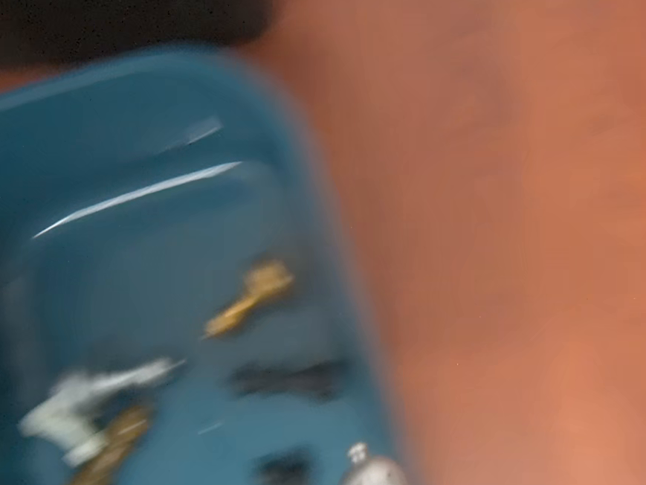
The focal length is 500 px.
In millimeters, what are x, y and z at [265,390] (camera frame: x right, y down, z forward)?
(-24, 64, 235)

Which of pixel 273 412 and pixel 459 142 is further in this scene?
pixel 459 142

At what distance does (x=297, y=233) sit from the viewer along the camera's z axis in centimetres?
24.9

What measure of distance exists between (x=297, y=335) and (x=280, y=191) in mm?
65

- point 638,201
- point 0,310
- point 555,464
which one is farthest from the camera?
point 0,310

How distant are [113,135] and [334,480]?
0.167m

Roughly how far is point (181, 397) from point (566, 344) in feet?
0.593

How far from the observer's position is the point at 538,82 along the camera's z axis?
25.3 centimetres

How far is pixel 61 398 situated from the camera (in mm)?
240

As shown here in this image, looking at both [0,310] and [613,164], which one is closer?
[613,164]

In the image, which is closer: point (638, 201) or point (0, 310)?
point (638, 201)

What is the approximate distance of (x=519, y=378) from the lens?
0.718 feet

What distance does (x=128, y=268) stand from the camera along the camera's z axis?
26.1 cm

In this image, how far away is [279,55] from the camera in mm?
280

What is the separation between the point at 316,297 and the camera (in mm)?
240

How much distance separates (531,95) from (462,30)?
0.050 metres

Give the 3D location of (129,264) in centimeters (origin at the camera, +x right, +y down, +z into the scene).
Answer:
(-8.5, 1.1, 26.1)

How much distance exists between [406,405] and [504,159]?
126 mm

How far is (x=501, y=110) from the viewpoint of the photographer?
0.830ft

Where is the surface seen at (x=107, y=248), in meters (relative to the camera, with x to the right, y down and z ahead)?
(-0.096, 0.005, 0.265)

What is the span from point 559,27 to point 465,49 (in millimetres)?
53

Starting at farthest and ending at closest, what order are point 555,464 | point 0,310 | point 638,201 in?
1. point 0,310
2. point 638,201
3. point 555,464

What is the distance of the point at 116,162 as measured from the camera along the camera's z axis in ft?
0.842
